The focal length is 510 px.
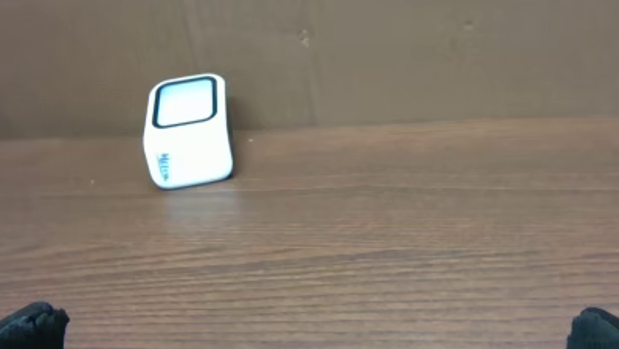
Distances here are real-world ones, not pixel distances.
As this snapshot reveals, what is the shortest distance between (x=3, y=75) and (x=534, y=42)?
73.3 centimetres

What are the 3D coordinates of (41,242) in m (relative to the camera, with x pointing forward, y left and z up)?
(0.502, 0.261, -0.066)

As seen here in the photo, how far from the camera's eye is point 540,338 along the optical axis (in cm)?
31.0

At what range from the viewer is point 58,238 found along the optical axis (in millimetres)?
503

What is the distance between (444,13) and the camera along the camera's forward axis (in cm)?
54.9

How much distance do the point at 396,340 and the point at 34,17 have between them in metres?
0.645

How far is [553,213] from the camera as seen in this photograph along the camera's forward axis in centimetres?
41.7

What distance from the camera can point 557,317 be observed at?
32.2cm

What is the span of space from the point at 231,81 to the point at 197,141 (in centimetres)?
15.3

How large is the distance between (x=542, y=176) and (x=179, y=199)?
36.5 cm

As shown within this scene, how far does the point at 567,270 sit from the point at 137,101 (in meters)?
0.582

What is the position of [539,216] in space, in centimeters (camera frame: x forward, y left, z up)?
(41.8, -19.4, -3.5)

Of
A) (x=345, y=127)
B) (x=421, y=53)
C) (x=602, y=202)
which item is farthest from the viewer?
(x=345, y=127)

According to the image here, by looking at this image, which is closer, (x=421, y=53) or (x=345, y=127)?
(x=421, y=53)

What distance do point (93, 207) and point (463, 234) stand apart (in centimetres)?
38.4

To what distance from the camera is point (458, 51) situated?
0.568 m

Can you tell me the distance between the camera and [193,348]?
35.0cm

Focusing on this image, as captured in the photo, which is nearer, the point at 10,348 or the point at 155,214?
the point at 10,348

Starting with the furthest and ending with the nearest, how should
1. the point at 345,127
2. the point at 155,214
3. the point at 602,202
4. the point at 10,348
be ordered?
the point at 345,127 → the point at 155,214 → the point at 602,202 → the point at 10,348

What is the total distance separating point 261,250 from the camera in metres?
0.436

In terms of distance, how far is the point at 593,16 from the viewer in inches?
20.21

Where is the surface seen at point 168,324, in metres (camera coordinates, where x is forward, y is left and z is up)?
(0.374, 0.102, -0.108)

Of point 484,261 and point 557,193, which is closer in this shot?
point 484,261
